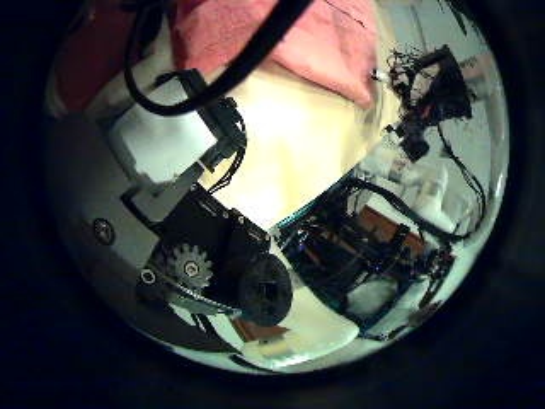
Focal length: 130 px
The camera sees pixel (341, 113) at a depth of 22.4 cm.
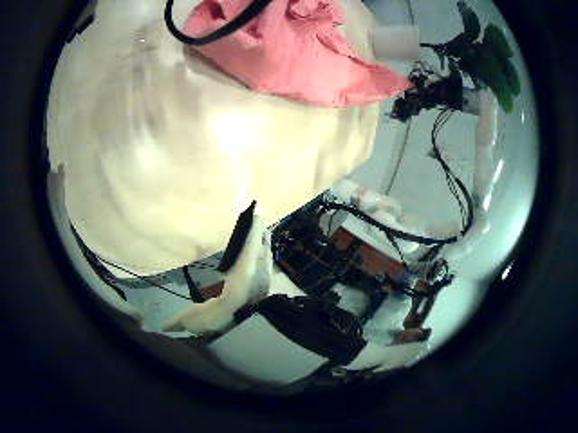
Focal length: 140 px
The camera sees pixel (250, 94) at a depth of 21.3 cm.
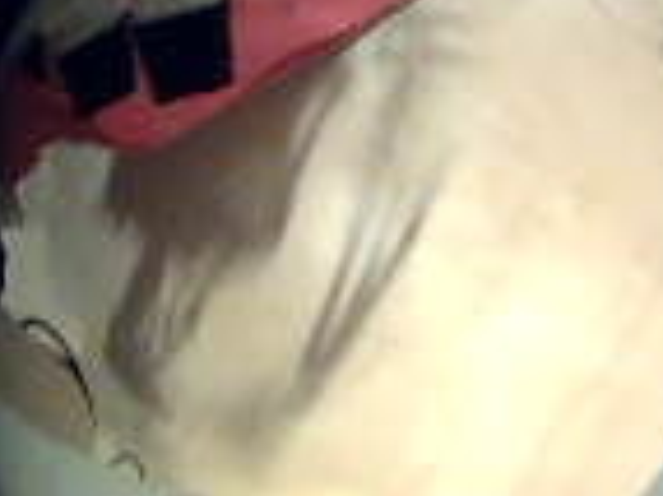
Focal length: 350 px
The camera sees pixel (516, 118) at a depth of 12.7 cm.
